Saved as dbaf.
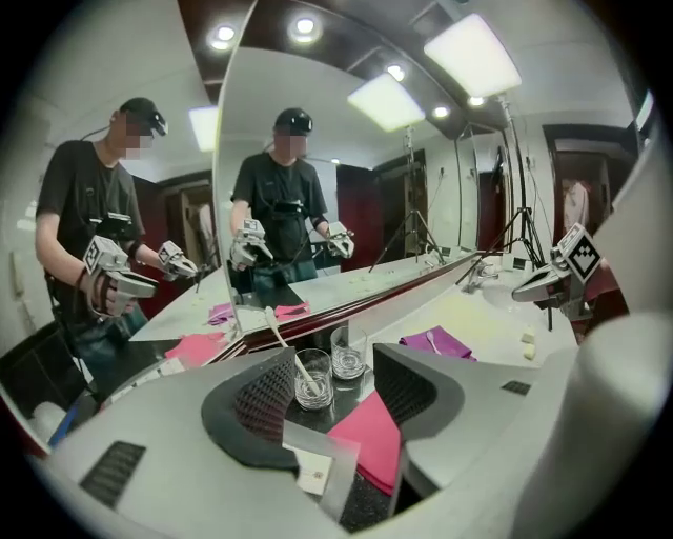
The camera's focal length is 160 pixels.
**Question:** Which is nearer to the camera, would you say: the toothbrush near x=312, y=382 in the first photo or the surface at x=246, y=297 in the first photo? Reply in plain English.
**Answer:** Should be the toothbrush near x=312, y=382 in the first photo.

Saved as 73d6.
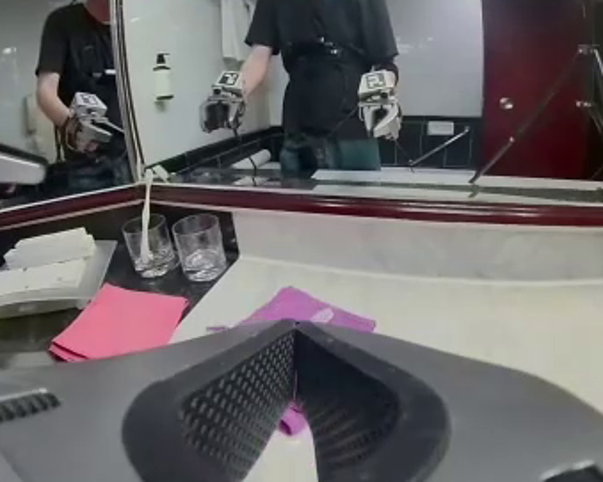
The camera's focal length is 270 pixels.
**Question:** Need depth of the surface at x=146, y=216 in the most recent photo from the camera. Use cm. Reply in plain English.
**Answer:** Somewhere near 45.6 centimeters.

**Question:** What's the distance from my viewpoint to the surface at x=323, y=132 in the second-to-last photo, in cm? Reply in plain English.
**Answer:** That's 136.4 centimeters.

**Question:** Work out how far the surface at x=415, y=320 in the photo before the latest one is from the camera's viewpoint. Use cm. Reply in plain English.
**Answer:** I'd estimate 48.9 centimeters.

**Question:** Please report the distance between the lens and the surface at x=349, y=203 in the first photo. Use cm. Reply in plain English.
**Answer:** Depth: 188.8 centimeters.

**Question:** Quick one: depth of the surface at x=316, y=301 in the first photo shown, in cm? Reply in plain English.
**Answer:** 70.0 centimeters from the camera.

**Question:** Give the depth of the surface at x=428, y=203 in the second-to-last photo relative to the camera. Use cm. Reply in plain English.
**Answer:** Depth: 149.9 centimeters.

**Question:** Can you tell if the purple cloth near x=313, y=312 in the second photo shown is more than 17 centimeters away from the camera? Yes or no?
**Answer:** Yes

